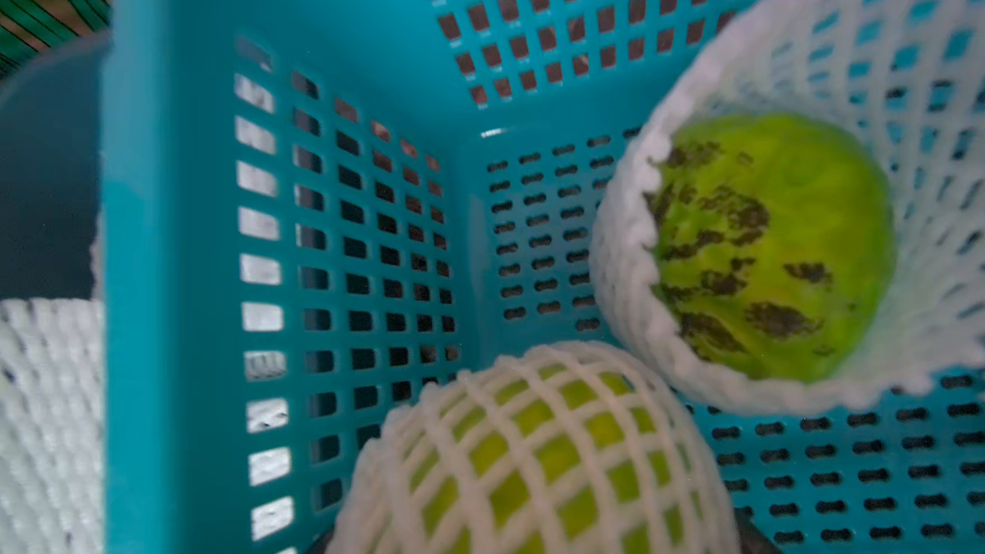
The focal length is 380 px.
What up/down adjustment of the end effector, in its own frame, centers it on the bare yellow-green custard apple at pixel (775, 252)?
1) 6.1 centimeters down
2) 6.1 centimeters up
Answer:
2)
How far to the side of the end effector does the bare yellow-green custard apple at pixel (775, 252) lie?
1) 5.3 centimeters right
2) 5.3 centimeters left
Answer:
1)
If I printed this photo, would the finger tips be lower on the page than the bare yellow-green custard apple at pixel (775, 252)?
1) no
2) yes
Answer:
2)
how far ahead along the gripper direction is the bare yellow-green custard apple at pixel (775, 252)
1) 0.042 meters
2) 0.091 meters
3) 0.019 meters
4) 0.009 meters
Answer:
3)
